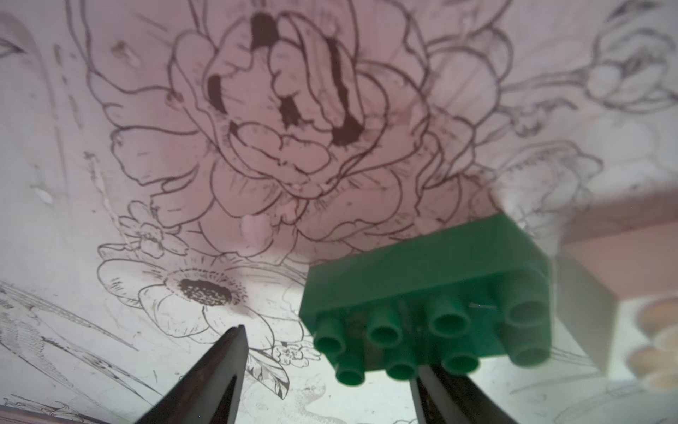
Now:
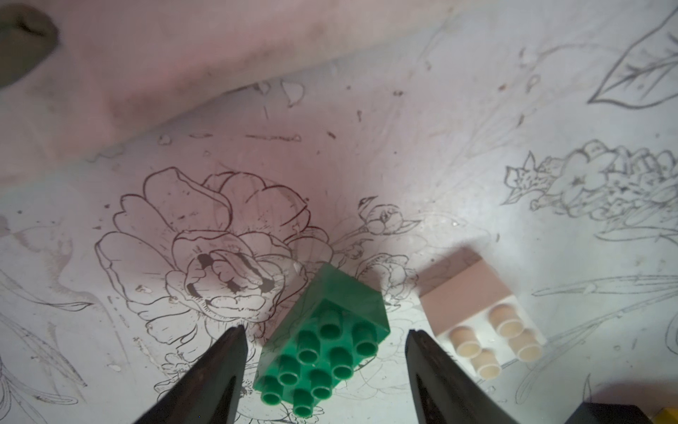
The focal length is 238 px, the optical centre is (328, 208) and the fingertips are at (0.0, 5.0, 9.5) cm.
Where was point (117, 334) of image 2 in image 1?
[59, 134]
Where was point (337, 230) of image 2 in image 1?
[534, 58]
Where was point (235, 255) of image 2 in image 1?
[323, 43]
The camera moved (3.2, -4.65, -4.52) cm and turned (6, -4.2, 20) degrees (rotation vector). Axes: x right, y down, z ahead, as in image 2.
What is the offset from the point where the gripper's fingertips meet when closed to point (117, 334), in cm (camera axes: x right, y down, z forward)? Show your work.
In image 1: (59, 134)
Lens distortion: small, but non-square pixels can throw off triangulation
Depth by eye: about 12.5 cm
Right of the camera: about -11.1 cm
Down from the camera: about 6.2 cm
Offset = (right, down, depth) - fingertips = (-11.1, 6.2, 12.5) - (0.0, 5.0, 9.5) = (-11.1, 1.2, 3.0) cm
If I closed now, would that point be between the fingertips? no
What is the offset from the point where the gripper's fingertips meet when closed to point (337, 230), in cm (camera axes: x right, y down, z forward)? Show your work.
In image 1: (534, 58)
Lens distortion: small
Corrected for the turn = (534, 58) rotated by (-6, 4.2, -20) degrees = (489, 22)
Shift in y = 22 - 230 = -208 px
Pixels from centre = 22 - 208 = -186 px
Depth = (focal length * move down - pixels from centre * move ahead) / shift = (238 * (-4.65) - (-186) * (-4.52)) / (-208) = (-1106.7 - 840.72) / (-208) = -1947.42 / (-208) = 9.4 cm
Right of the camera = (x - centre x) * depth / focal length = (337 - 328) * 9.4 / 238 = 0.4 cm
Down from the camera = (y - centre y) * depth / focal length = (230 - 208) * 9.4 / 238 = 0.9 cm
Offset = (right, down, depth) - fingertips = (0.4, 0.9, 9.4) - (0.0, 5.0, 9.5) = (0.4, -4.1, -0.1) cm
If I closed now, would that point be between the fingertips? no
